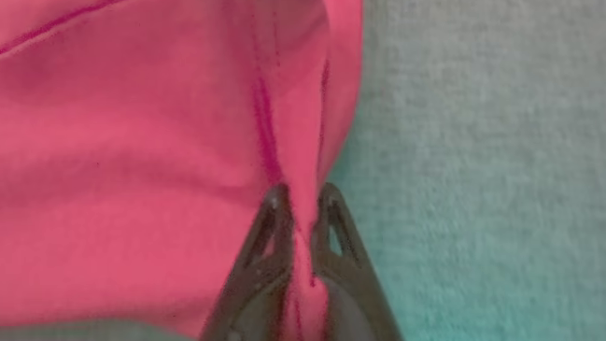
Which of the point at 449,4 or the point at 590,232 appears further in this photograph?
the point at 449,4

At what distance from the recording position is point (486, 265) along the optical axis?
109 millimetres

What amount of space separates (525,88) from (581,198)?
3.2 centimetres

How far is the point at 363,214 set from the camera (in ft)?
0.371

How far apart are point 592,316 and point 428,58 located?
74 mm

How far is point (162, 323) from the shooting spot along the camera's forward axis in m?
0.106

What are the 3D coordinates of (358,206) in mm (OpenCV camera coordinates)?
(14, 9, 114)

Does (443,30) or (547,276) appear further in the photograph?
(443,30)

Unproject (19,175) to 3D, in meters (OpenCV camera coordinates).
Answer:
(-0.071, 0.001, 0.114)

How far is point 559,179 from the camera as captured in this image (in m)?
0.115

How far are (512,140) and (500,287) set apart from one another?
0.037 meters

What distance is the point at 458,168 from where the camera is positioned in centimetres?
11.6

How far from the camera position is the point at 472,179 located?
11.5cm

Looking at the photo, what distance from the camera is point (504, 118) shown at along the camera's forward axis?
0.394 feet

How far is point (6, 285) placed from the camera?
0.108 m

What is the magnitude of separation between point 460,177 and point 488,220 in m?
0.012

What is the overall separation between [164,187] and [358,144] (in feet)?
0.162

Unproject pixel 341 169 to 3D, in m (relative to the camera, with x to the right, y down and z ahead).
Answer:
(0.010, 0.000, 0.116)

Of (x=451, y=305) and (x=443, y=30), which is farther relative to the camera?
(x=443, y=30)

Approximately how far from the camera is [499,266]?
10.9 centimetres
